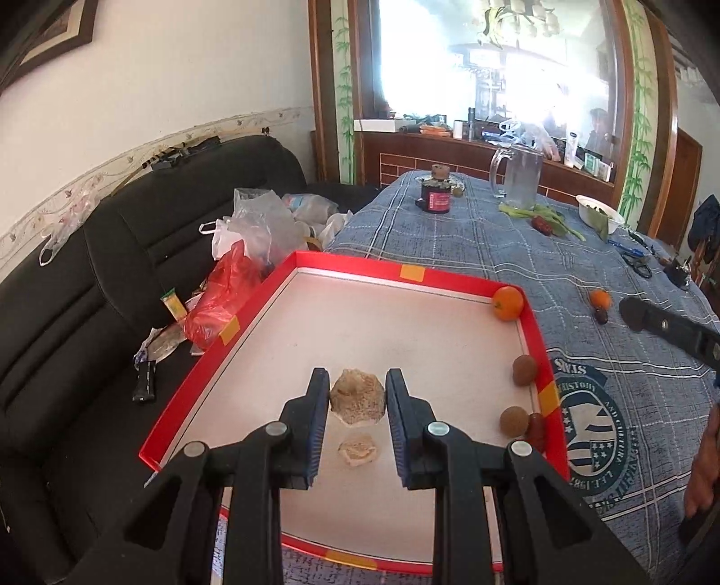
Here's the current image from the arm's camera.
**Question:** camera-to-surface at (248, 161) minus camera-to-surface at (296, 506), in centimetres? Tell me briefly.
**Answer:** The gap is 86.3 cm.

**Question:** What is the depth value of the surface at (366, 443), in centimetres? Tell me briefly.
**Answer:** 14.7 cm.

**Question:** From where this photo was taken, how far away is the surface at (295, 365), in centimetres? Tell me briefly.
**Answer:** It's about 21.0 cm away.

**Question:** How far into the scene is the surface at (417, 332), counting from the camera, in centimetres? Tell me briefly.
**Answer:** Somewhere near 24.4 cm.

**Question:** distance between the surface at (248, 161) and the surface at (314, 338), in centimetres? Tell me briefly.
**Answer:** About 106.8 cm.

